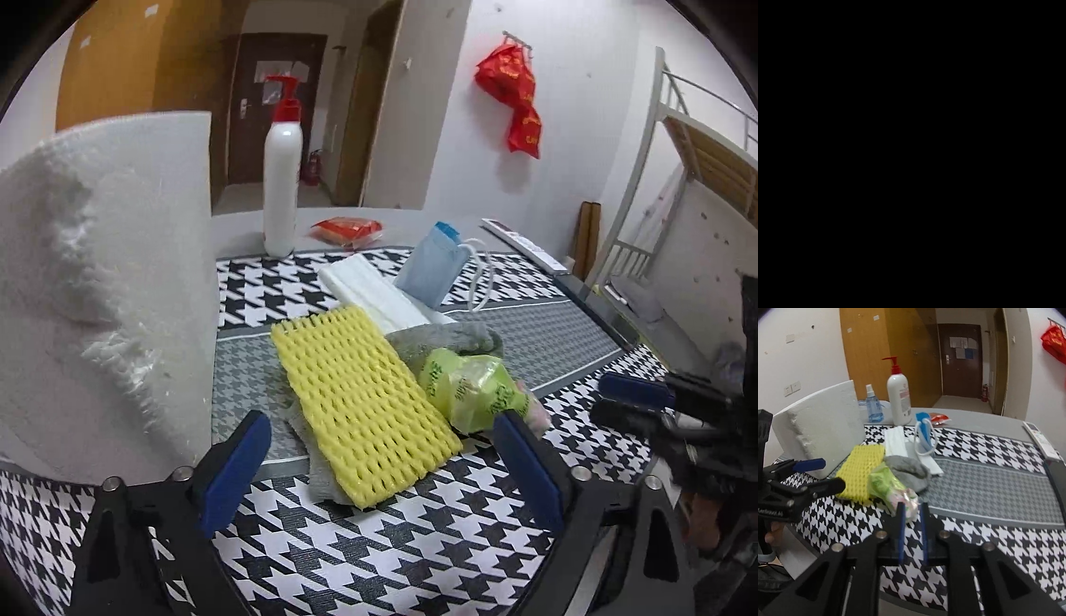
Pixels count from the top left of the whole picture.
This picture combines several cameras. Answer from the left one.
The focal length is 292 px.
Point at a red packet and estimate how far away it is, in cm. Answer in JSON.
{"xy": [348, 230], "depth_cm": 33.4}
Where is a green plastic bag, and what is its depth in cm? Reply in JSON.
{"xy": [470, 391], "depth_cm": 14.0}
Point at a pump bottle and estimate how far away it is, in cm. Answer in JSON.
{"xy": [282, 189], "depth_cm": 25.0}
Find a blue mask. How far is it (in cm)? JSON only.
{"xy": [434, 264], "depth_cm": 22.1}
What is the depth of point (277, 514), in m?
0.118
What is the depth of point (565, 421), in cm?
19.1
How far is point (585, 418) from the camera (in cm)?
19.6
